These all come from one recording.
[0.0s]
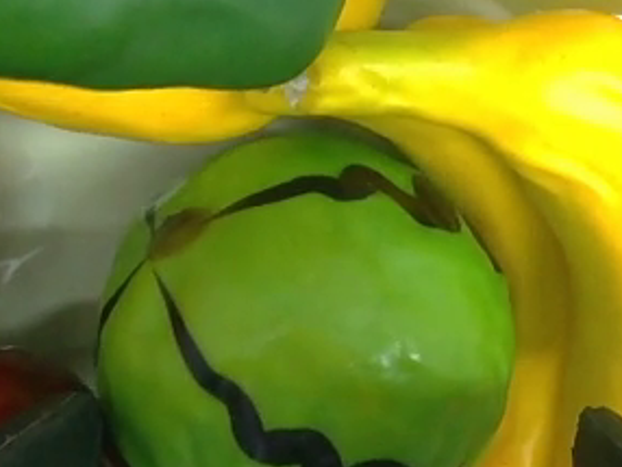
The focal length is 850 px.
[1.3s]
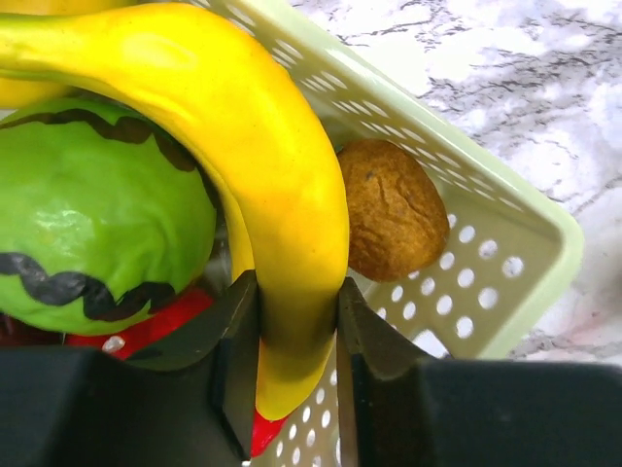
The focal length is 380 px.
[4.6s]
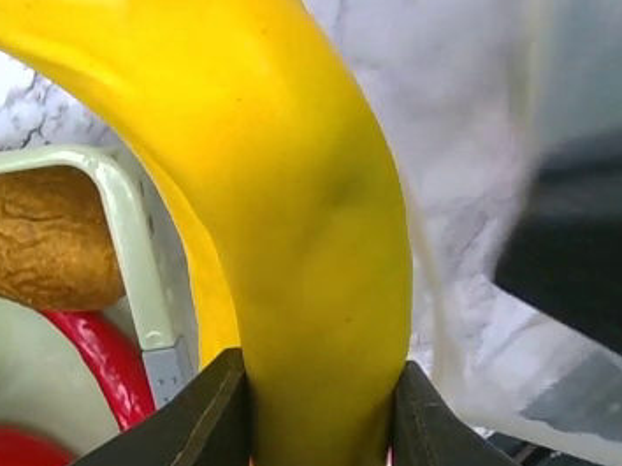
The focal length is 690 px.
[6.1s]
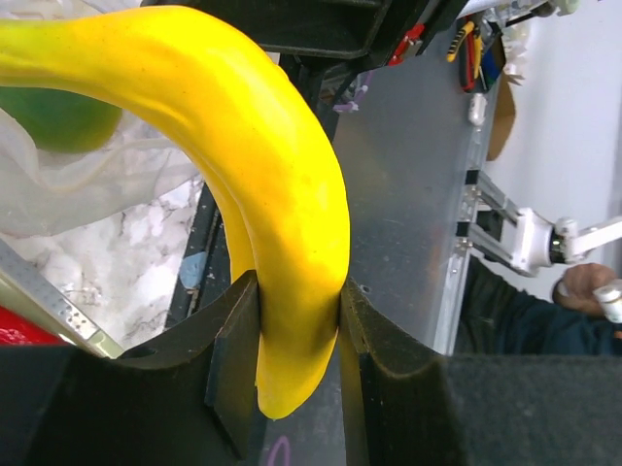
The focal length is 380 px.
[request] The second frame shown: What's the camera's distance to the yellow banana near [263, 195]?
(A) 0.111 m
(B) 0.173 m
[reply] A
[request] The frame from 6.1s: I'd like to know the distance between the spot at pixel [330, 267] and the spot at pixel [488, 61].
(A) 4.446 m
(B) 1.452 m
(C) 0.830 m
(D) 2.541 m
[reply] C
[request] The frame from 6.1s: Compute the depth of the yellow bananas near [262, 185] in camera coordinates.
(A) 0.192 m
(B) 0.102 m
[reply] B
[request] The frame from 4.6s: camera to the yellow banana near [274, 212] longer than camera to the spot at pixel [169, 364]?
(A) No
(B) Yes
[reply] A
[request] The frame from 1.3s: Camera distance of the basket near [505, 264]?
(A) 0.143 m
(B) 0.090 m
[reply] A
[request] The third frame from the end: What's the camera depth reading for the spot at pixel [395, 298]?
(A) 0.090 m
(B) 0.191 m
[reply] B
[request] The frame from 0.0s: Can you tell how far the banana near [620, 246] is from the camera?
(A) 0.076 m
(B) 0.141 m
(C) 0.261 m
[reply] B
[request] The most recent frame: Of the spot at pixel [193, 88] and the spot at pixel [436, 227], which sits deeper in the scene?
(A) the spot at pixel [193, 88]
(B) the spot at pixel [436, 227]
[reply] B
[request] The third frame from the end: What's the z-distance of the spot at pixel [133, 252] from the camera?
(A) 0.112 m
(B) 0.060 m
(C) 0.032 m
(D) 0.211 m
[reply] A
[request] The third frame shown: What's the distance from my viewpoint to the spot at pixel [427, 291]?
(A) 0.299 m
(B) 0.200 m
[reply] A
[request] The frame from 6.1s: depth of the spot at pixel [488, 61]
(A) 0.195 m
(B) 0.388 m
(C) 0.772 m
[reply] C
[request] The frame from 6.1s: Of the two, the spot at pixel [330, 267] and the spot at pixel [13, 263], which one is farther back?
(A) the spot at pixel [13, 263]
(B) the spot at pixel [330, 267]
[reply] A
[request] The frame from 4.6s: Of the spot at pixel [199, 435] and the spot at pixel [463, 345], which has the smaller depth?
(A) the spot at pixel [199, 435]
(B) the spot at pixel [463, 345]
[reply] A
